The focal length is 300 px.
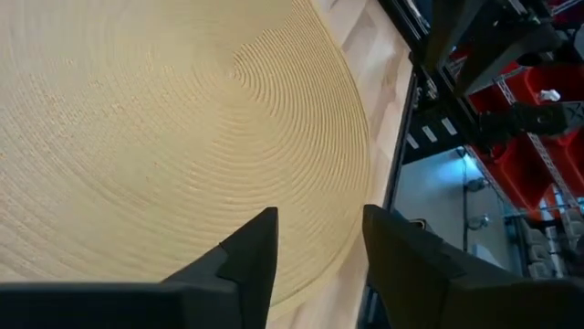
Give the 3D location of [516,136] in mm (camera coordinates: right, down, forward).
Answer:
(457, -63, 601)

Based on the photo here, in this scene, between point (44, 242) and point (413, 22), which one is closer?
point (44, 242)

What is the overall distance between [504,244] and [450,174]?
3.187 ft

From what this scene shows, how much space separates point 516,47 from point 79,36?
1.029 ft

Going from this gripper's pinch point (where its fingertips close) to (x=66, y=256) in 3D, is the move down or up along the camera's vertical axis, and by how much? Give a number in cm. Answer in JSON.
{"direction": "down", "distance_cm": 2.4}

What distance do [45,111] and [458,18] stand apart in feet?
0.90

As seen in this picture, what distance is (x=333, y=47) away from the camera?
1.206 feet

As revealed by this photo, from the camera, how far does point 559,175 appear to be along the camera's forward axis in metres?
1.93

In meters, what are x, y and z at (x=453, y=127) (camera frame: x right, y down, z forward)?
(0.333, -0.084, 0.617)

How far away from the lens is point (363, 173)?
0.34 m

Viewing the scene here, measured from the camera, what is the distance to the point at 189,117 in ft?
0.69

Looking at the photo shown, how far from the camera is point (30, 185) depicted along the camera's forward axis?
142mm

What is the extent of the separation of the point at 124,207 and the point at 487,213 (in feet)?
9.95

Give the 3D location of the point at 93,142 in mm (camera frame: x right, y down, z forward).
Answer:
(-113, -14, 165)

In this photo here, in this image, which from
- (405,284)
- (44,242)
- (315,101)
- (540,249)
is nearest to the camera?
(405,284)

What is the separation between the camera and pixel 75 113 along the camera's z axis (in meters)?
0.16

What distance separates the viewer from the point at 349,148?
1.081ft

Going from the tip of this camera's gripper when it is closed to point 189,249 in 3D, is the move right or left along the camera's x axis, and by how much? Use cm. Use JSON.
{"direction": "left", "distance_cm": 7.6}

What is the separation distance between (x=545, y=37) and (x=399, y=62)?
27.8cm

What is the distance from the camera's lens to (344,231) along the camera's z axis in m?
0.28

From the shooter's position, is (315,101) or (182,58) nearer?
(182,58)

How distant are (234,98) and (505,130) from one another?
60.5cm

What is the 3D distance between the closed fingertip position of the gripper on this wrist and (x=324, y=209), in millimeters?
168

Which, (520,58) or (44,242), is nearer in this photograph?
(44,242)

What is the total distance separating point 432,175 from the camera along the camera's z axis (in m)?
2.13

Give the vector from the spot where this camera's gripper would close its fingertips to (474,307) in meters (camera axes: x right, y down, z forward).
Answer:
(0.021, 0.005, -0.059)

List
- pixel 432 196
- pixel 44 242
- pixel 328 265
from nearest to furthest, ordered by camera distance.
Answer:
1. pixel 44 242
2. pixel 328 265
3. pixel 432 196
